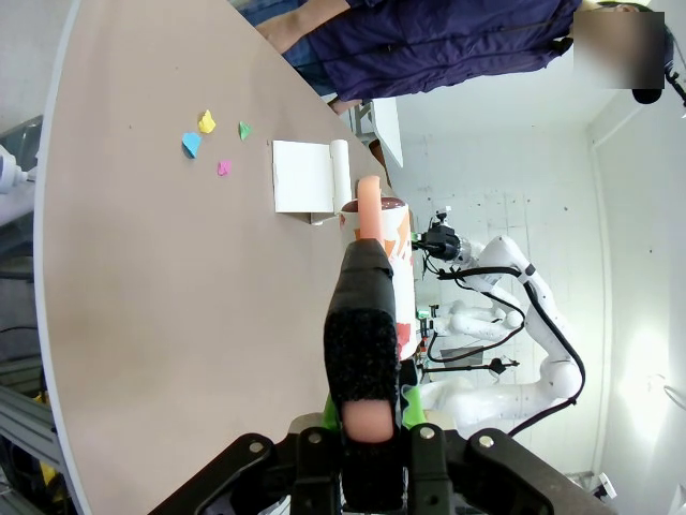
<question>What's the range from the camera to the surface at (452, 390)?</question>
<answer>108.1 cm</answer>
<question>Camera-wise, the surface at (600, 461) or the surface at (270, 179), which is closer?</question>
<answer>the surface at (270, 179)</answer>
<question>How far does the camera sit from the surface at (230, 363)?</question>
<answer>38.8 cm</answer>
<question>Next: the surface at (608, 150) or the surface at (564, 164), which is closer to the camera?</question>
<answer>the surface at (608, 150)</answer>
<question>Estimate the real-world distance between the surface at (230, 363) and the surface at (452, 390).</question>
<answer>86.6 cm</answer>
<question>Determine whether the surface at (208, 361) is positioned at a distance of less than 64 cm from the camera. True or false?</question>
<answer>true</answer>
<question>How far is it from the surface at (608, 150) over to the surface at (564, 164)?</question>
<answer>54.9 cm</answer>
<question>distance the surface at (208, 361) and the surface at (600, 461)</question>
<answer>461.9 cm</answer>
